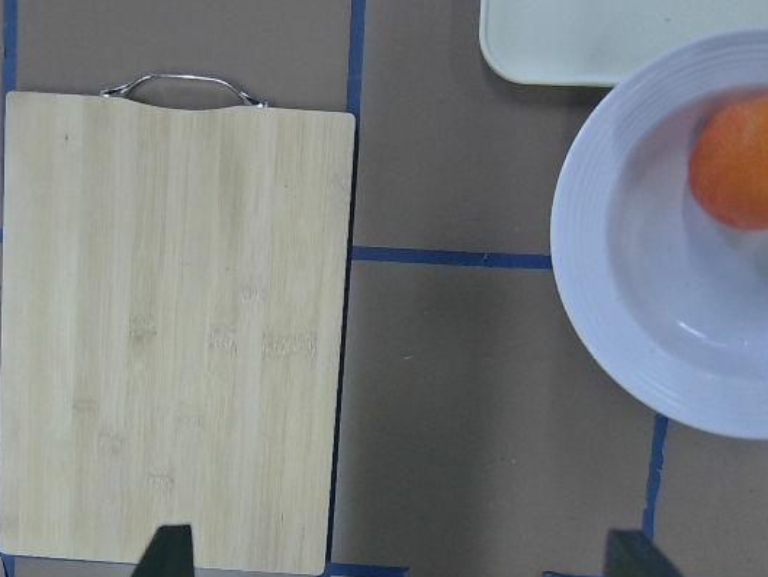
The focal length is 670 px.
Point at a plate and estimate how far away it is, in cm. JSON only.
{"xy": [672, 295], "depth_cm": 45.6}
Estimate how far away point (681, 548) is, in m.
0.50
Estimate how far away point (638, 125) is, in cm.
40.3
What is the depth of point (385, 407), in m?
0.49
